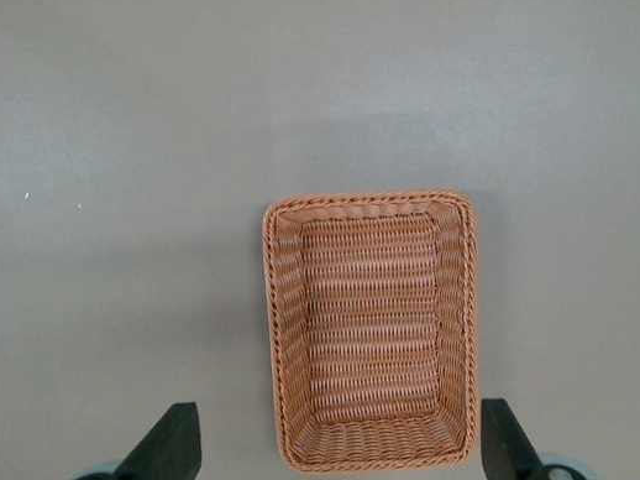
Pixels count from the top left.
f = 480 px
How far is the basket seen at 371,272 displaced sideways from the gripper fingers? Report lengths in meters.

0.014 meters right

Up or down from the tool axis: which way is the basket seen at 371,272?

down

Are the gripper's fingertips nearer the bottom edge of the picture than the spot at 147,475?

no

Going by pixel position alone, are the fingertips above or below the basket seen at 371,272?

below

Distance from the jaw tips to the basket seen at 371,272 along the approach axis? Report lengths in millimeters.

443 millimeters

